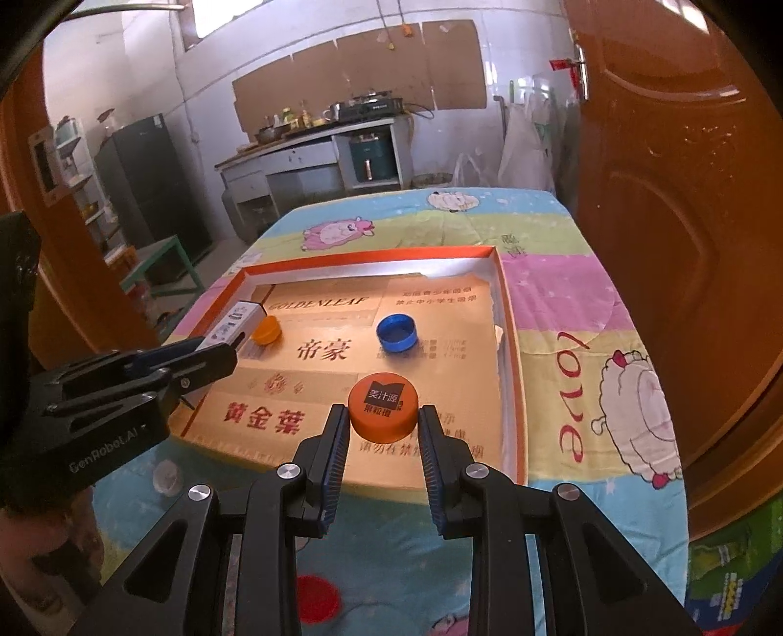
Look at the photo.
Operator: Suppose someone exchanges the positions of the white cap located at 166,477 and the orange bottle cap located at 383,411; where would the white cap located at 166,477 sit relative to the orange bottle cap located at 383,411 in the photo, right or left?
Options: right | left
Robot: right
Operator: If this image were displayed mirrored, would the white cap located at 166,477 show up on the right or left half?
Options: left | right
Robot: right
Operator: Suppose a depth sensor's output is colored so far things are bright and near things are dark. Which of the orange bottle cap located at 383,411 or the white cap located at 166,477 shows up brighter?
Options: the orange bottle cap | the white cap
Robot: the white cap
